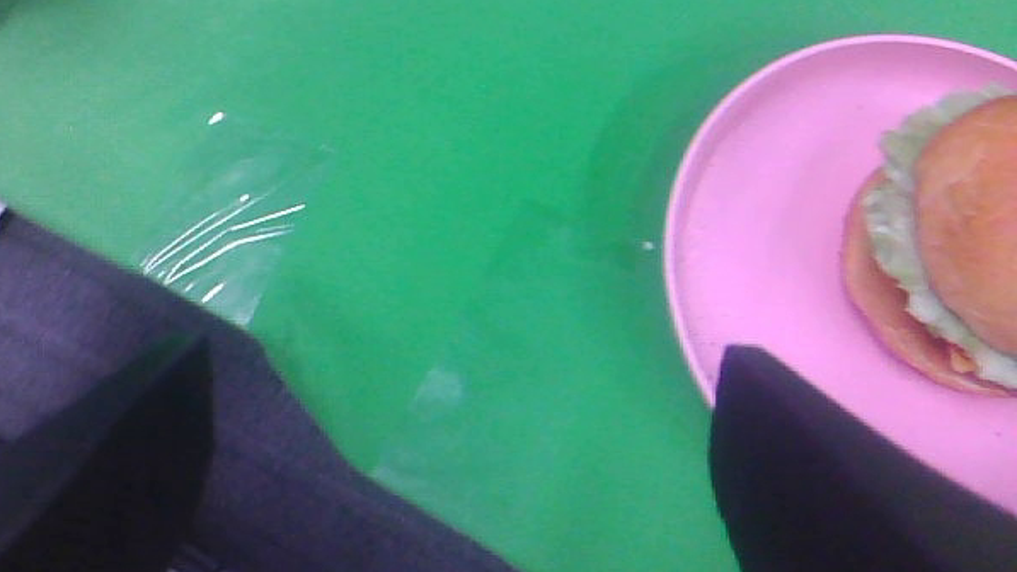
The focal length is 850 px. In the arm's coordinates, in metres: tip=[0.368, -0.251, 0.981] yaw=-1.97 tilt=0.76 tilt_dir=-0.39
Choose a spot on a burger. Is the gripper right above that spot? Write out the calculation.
Burger: pixel (949, 245)
Where the gripper would land: (471, 511)
Offset right in the picture: about 0.143 m
Offset up in the picture: about 0.072 m
Picture right, in the arm's axes = (cos(yaw), sin(yaw)) = (cos(-1.97), sin(-1.97)) = (-0.389, -0.921)
Picture up, in the arm's axes = (-sin(yaw), cos(yaw)) = (0.921, -0.389)
Move = offset right * picture right + offset up * picture up = 0.143 * (-0.389, -0.921) + 0.072 * (0.921, -0.389) = (0.011, -0.160) m
Target = tip + move = (0.368, -0.251) + (0.011, -0.160) = (0.379, -0.411) m
Length of the move = sqrt(0.011^2 + (-0.160)^2) = 0.160 m
Lined up (within 0.02 m)? 0.160 >= 0.02, so no
